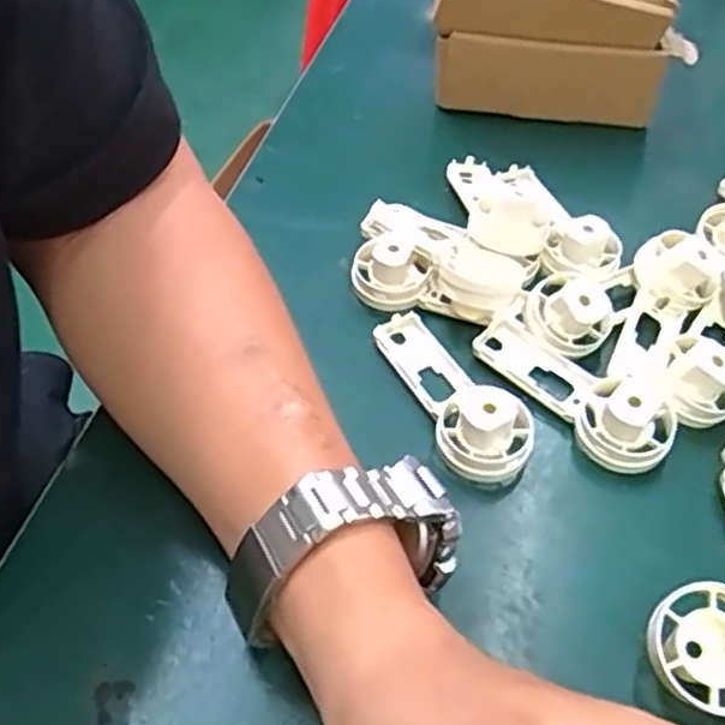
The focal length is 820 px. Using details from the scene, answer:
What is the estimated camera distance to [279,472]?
0.922 feet

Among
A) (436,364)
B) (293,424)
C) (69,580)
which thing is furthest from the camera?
(436,364)

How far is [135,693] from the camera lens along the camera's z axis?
0.294 meters

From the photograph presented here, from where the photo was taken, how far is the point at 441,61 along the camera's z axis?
0.488m

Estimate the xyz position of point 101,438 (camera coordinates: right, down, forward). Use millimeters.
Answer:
(-114, 32, 357)

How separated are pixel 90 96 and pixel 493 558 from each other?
0.783 ft

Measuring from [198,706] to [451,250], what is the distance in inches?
9.03

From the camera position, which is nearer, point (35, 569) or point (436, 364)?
point (35, 569)

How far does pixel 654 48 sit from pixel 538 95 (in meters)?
0.070

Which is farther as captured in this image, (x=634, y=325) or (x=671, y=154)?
(x=671, y=154)

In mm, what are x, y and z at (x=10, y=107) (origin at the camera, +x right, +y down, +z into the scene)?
(-120, -87, 267)

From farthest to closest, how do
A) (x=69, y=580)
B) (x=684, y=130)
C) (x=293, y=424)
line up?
(x=684, y=130) > (x=69, y=580) > (x=293, y=424)

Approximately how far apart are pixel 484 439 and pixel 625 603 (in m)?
0.079

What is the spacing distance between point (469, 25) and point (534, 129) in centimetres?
8.1

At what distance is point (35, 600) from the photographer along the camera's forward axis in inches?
12.49

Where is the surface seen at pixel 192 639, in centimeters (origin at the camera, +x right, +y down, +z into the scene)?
(-6.2, 9.9, 30.6)

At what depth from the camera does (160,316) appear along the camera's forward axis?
0.316 m

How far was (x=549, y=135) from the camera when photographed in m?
0.505

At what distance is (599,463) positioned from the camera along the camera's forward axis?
0.357 metres

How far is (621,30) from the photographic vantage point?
0.455 meters

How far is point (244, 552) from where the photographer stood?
28.7cm

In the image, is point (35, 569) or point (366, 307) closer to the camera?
point (35, 569)

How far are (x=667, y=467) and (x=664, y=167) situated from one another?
227mm
